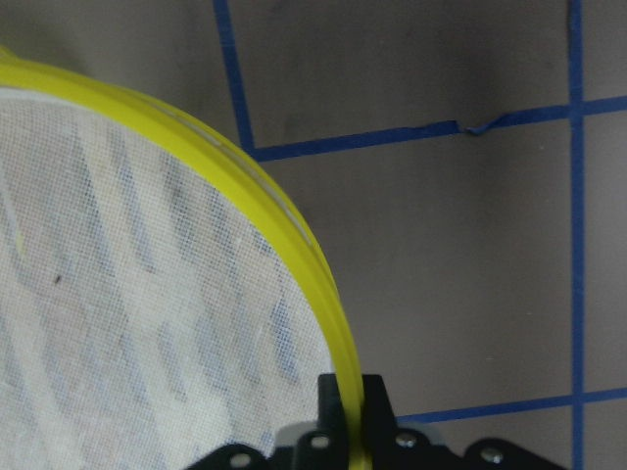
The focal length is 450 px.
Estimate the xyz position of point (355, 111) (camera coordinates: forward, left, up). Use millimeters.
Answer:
(305, -24, 82)

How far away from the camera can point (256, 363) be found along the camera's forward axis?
182mm

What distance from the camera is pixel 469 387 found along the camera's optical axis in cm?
35.6

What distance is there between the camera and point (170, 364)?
187 mm

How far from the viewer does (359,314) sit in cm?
34.0

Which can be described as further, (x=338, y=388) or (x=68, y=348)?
(x=68, y=348)

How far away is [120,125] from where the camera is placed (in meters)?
0.159

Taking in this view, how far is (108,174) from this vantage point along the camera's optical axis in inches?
6.58

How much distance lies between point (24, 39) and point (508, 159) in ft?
1.085

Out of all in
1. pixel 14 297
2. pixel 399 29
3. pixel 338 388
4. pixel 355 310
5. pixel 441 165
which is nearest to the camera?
pixel 338 388

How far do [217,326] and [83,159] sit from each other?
8.1 centimetres

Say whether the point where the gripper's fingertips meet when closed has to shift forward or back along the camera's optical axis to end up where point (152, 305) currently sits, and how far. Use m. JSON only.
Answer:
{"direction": "forward", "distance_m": 0.023}

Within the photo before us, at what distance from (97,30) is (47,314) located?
0.196m

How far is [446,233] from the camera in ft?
1.073

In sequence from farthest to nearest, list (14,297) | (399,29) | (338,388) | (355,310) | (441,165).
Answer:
(355,310)
(441,165)
(399,29)
(14,297)
(338,388)

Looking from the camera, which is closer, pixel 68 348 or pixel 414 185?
pixel 68 348

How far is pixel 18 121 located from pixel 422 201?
243 millimetres

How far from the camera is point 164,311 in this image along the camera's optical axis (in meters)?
0.183

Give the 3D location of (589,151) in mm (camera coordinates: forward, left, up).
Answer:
(316, -189, 57)

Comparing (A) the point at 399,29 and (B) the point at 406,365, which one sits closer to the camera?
(A) the point at 399,29

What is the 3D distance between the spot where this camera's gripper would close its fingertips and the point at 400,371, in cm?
20.5

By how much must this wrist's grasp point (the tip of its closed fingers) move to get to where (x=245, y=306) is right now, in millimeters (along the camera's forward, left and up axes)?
(18, 40, 31)

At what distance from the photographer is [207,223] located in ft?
0.556

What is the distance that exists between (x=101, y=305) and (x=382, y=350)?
0.222 meters

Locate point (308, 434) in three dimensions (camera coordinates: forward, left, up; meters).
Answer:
(0.116, 0.003, -0.052)

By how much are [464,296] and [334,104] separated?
170mm

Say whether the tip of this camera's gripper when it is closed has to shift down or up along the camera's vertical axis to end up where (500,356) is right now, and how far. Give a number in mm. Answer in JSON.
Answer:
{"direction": "down", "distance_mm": 37}
